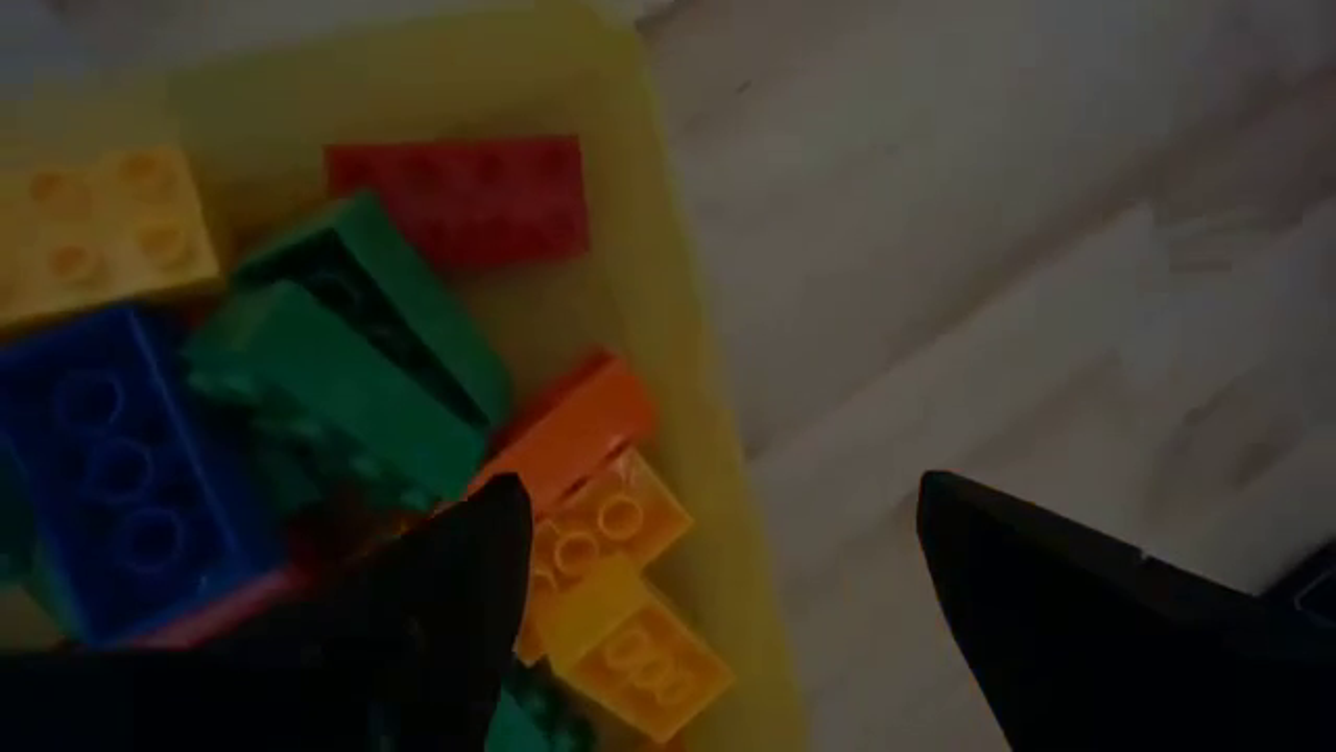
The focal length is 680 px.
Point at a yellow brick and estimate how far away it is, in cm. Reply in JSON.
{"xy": [109, 241], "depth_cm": 13.3}
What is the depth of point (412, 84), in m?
0.187
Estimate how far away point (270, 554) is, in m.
0.143
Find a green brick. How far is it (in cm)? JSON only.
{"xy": [280, 358], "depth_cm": 13.6}
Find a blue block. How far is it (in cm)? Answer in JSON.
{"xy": [155, 521], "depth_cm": 13.3}
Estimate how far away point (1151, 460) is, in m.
0.282
